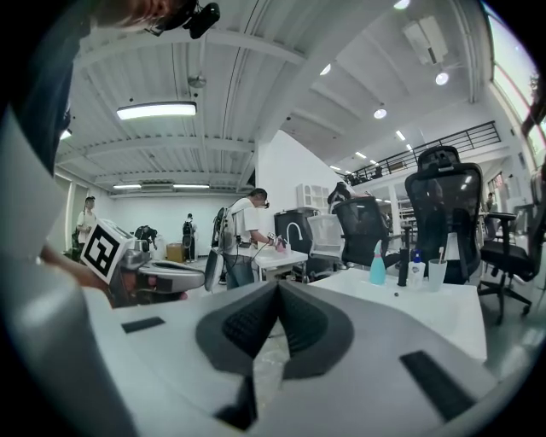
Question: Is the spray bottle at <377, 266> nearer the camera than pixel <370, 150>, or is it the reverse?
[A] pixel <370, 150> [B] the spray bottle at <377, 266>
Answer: B

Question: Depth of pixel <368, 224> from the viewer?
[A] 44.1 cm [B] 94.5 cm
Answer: B

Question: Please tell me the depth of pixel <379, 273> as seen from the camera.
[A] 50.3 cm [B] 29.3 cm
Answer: A

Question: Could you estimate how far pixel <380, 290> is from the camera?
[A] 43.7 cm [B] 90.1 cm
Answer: A

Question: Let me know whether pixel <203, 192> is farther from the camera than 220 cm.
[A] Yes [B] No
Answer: A

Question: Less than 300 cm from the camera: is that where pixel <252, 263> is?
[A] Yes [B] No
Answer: A

